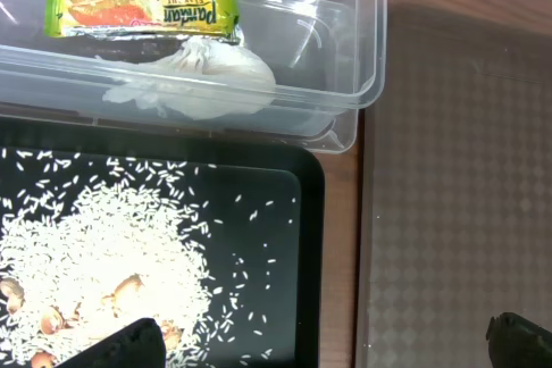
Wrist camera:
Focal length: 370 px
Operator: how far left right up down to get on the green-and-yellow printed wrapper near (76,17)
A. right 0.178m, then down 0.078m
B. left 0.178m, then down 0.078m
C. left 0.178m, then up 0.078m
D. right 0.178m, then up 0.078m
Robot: C. left 0.178m, then up 0.078m
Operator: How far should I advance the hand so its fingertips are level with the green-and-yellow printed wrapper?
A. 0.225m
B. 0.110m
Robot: A. 0.225m
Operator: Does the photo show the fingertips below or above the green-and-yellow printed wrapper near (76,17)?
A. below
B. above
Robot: A. below
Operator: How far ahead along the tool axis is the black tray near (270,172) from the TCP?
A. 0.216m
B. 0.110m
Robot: A. 0.216m
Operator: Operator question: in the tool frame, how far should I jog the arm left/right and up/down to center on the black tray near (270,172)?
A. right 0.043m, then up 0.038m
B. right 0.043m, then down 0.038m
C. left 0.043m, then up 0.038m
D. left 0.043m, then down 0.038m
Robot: D. left 0.043m, then down 0.038m
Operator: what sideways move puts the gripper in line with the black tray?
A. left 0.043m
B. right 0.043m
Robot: A. left 0.043m
